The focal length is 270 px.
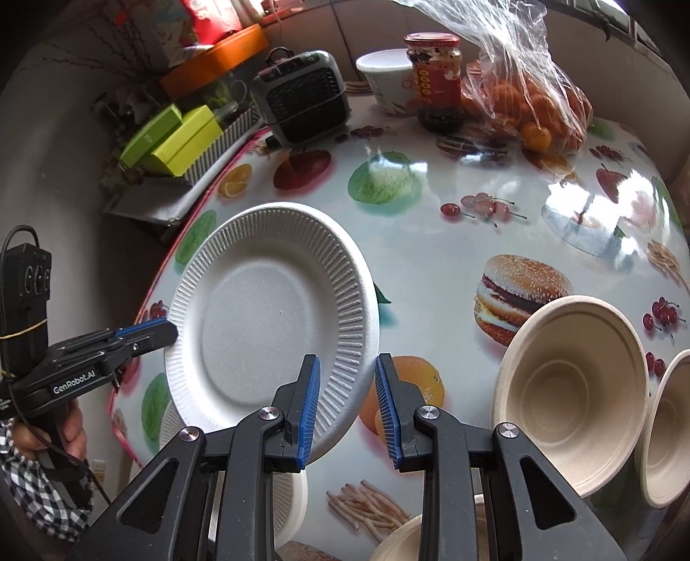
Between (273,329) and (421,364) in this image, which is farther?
(421,364)

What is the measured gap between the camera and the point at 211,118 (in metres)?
0.418

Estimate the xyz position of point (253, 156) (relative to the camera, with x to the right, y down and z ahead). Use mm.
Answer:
(-152, -229, 382)

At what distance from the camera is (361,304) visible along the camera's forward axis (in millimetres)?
130

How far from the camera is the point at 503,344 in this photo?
173 millimetres

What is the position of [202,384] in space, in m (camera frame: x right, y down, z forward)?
(-0.103, 0.066, 0.166)

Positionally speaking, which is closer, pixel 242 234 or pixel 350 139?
pixel 242 234

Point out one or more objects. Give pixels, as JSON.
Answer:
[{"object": "beige bowls", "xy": [569, 384]}]

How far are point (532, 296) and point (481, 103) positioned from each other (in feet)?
0.849

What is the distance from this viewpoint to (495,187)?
23.1cm

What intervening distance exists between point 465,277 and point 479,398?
0.097m

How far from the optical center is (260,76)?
9.33 inches

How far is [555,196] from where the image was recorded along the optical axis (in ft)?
0.671

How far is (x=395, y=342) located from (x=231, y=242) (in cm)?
14.6

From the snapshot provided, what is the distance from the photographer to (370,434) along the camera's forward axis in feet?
0.576

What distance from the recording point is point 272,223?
17.2 centimetres

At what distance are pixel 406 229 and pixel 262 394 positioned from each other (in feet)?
0.611
